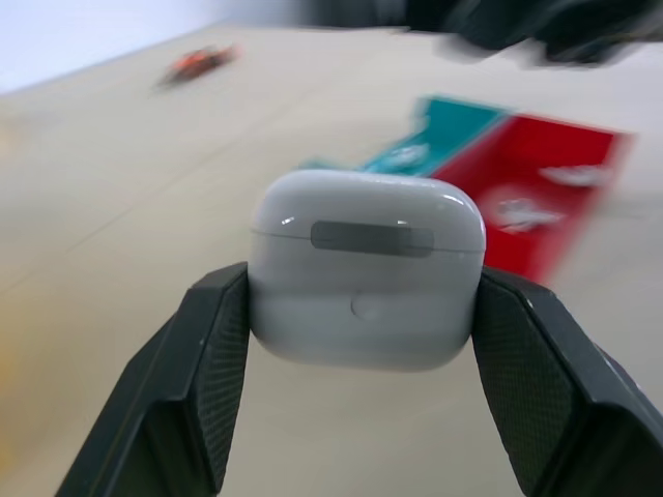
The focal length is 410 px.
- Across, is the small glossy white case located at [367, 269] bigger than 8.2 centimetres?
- No
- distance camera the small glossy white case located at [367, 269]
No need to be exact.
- About 3 inches
